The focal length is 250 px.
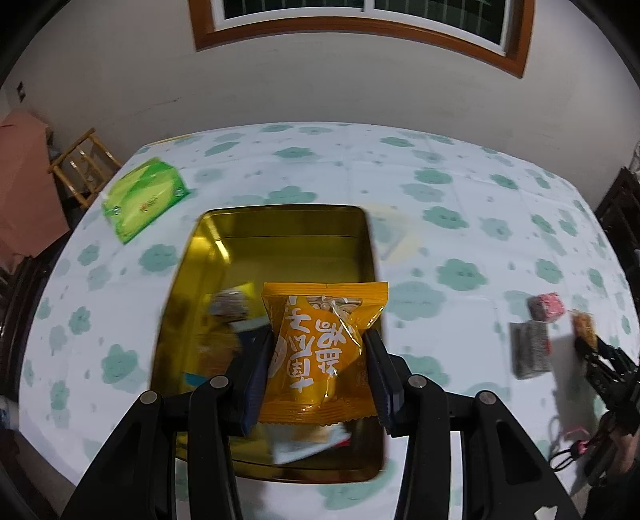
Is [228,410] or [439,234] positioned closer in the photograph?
[228,410]

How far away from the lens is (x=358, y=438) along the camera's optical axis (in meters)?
0.163

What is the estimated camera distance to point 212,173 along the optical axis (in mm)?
361

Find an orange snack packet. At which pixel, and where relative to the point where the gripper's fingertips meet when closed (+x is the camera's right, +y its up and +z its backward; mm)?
(320, 352), offset (1, -1, 25)

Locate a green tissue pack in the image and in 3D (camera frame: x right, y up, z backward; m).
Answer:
(144,198), at (-0.250, 0.105, -0.277)

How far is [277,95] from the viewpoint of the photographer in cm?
89.5

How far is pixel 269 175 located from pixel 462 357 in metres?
0.347

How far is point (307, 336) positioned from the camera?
4.24 inches

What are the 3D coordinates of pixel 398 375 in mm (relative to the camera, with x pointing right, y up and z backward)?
(28, -37, -79)

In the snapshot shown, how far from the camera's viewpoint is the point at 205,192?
33.4 cm

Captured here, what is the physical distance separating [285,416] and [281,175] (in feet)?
1.085

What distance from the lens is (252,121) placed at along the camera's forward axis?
1.001 m

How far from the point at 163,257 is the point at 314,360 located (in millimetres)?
264

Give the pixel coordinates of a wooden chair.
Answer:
[82, 164]

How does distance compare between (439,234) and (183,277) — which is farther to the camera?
(439,234)

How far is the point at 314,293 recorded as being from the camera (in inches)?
4.80

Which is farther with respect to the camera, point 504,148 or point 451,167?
point 504,148

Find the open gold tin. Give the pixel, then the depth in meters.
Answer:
(280, 223), 0.256 meters

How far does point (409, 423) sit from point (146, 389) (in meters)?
0.244

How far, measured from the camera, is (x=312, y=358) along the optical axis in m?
0.105

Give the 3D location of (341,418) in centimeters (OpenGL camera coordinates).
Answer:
(0.9, -6.2, -9.1)
